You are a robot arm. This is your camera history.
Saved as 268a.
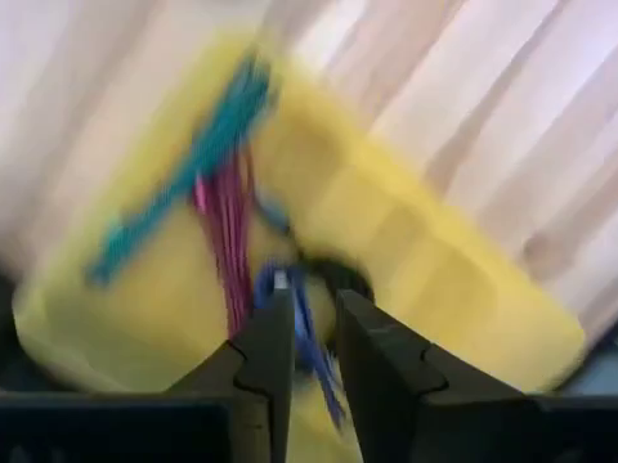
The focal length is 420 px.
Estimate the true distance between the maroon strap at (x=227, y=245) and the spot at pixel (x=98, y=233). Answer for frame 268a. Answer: 8.1 cm
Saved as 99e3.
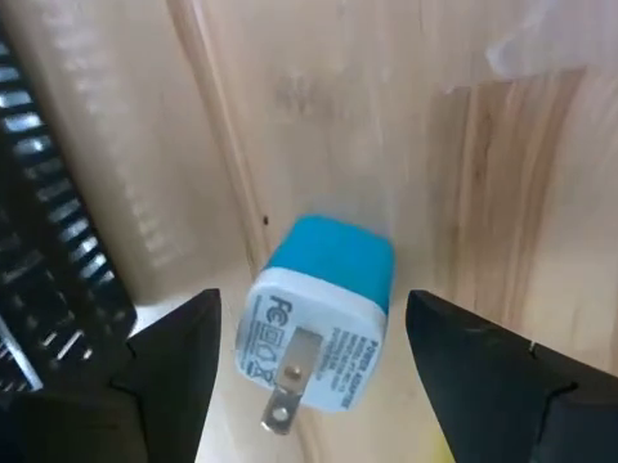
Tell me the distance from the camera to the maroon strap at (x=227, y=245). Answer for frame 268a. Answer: 25.5 cm
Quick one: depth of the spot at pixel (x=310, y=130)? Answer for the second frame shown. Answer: 11.2 cm
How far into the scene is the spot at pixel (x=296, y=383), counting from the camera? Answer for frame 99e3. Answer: 9.0 cm
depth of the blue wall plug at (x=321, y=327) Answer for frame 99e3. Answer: 9.1 cm
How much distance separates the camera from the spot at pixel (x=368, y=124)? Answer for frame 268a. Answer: 25.7 cm
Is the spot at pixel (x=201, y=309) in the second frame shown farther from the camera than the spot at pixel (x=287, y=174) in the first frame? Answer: no
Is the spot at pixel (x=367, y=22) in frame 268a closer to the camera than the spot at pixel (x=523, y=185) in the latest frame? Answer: no
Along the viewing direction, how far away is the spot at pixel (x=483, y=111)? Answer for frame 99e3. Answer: 10.1 cm
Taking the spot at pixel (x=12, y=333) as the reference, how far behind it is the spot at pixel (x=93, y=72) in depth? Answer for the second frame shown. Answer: 2.3 cm
